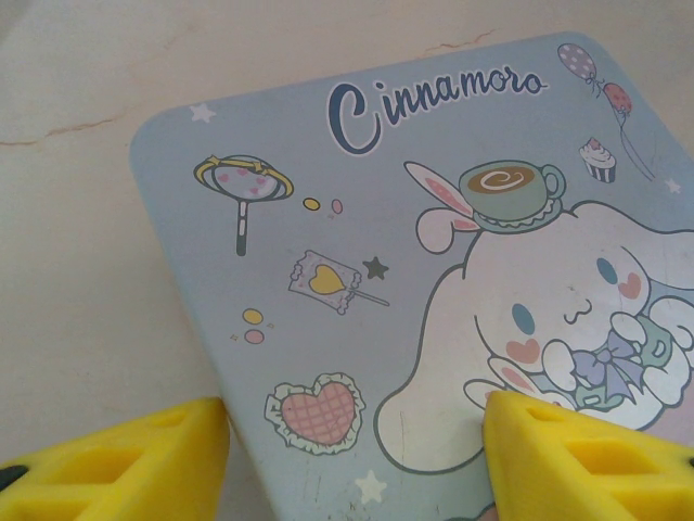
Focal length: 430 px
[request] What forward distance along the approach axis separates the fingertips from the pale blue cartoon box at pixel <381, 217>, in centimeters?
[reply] 2.9 centimeters
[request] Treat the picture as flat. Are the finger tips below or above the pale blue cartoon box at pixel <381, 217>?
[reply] below
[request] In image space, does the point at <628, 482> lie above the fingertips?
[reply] no
